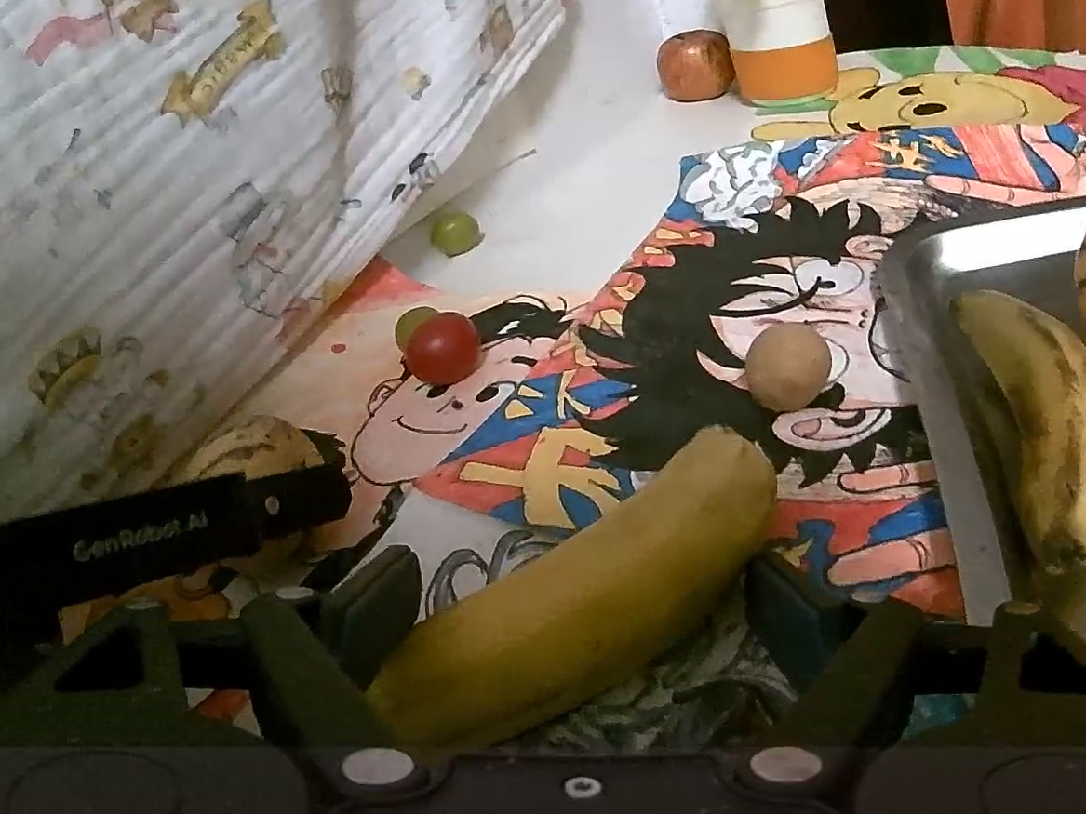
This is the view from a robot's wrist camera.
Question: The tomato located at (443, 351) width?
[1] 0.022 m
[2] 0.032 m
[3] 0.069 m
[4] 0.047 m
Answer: 2

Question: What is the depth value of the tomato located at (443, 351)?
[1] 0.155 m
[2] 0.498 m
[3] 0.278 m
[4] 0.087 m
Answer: 3

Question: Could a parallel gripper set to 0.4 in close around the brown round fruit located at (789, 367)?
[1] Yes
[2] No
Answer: 2

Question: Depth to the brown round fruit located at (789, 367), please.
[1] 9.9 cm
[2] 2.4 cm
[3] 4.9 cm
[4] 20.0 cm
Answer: 4

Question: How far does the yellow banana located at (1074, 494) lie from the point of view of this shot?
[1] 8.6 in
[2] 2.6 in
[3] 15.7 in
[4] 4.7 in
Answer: 4

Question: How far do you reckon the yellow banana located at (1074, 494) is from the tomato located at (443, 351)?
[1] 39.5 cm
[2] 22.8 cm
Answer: 2

